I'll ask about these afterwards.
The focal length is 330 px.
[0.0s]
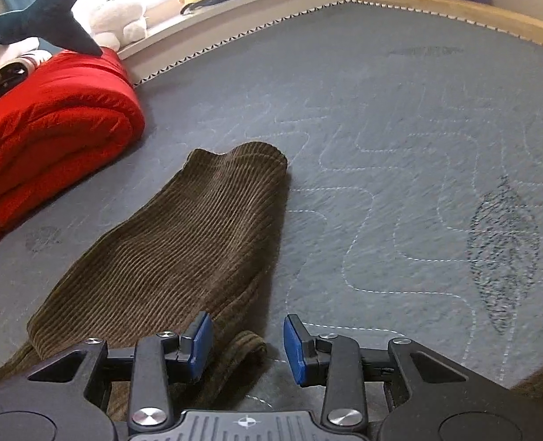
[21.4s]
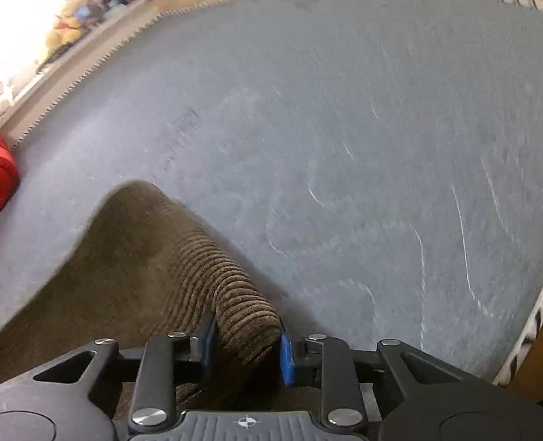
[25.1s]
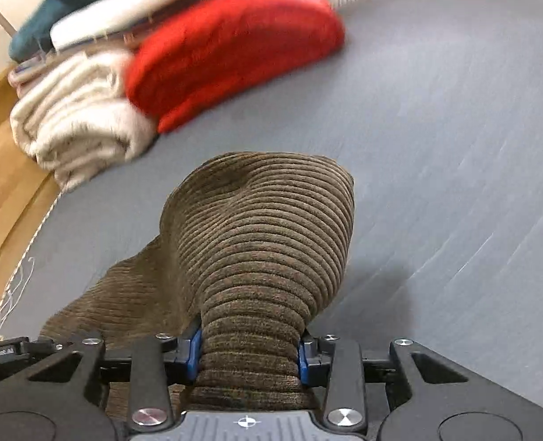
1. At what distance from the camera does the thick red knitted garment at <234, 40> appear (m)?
about 0.707 meters
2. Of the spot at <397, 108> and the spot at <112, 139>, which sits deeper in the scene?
the spot at <112, 139>
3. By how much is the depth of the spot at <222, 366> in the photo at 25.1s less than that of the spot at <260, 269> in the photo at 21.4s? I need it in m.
0.164 meters
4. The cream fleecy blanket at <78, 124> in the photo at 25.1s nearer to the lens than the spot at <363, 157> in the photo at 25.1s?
nope
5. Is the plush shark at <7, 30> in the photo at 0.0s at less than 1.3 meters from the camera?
yep
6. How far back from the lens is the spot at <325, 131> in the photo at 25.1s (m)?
about 0.524 meters
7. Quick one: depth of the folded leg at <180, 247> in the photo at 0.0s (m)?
about 0.309 meters
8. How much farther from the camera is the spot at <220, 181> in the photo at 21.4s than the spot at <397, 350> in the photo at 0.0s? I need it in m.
0.264 meters
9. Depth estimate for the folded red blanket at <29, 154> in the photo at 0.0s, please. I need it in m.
about 0.523 meters
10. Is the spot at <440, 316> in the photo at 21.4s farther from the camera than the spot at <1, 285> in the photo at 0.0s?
nope
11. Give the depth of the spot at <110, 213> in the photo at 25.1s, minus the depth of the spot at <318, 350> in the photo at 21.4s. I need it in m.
0.697 meters
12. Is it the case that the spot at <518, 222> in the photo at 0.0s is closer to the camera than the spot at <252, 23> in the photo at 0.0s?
yep
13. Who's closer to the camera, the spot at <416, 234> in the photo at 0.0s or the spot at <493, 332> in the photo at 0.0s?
the spot at <493, 332> in the photo at 0.0s
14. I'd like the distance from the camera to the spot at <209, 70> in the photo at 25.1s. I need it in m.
about 0.789 meters
